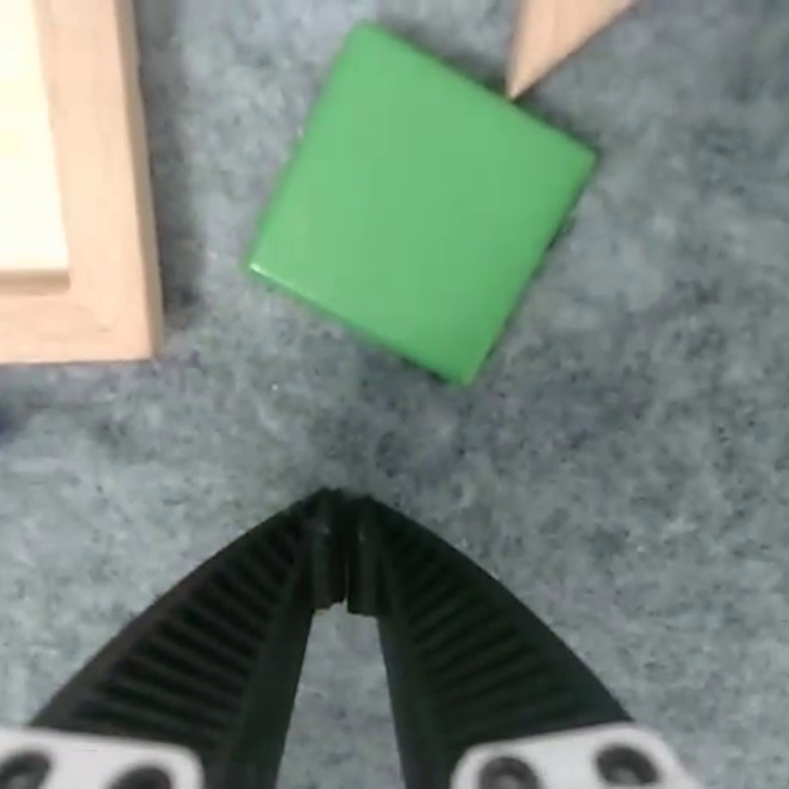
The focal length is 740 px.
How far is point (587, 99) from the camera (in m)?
0.102
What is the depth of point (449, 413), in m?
0.113
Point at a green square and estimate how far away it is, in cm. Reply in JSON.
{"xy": [418, 196], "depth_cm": 9.6}
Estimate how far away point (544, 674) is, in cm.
8.4
